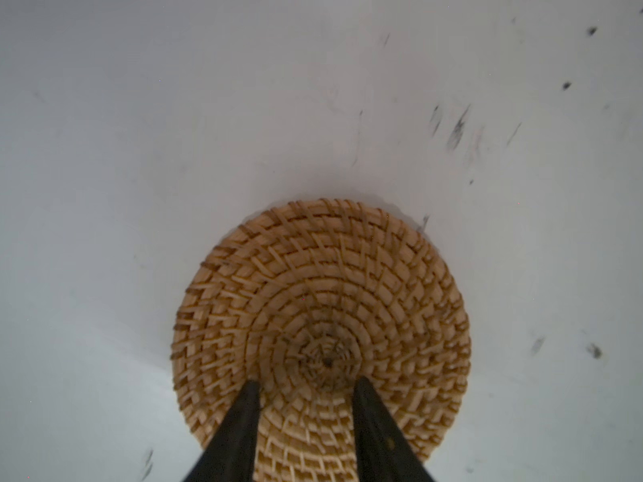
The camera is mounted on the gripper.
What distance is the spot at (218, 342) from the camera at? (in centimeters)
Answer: 9.1 cm
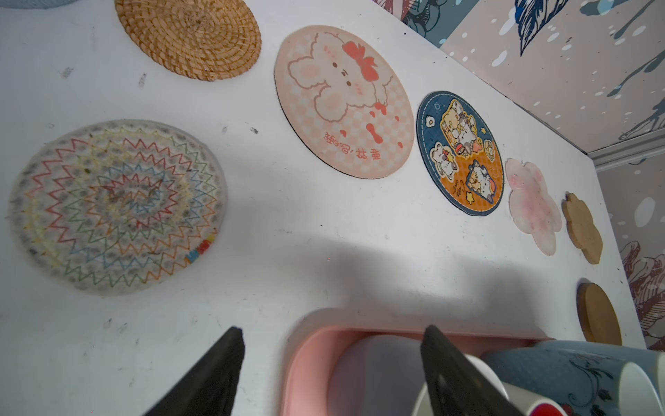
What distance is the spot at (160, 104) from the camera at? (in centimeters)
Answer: 17.6 cm
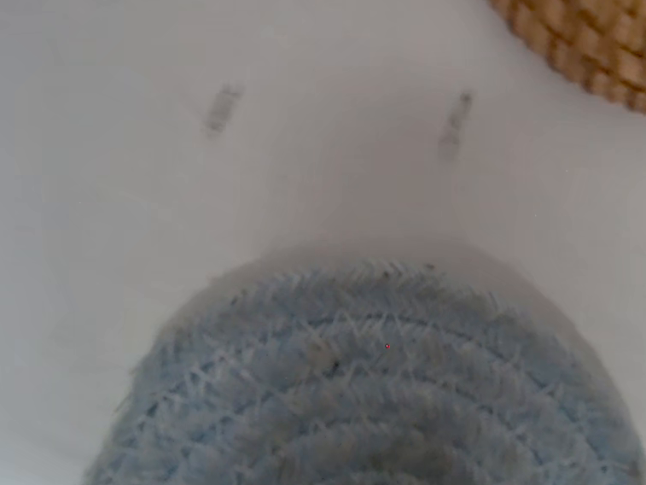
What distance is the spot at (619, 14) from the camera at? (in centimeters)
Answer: 9.0 cm
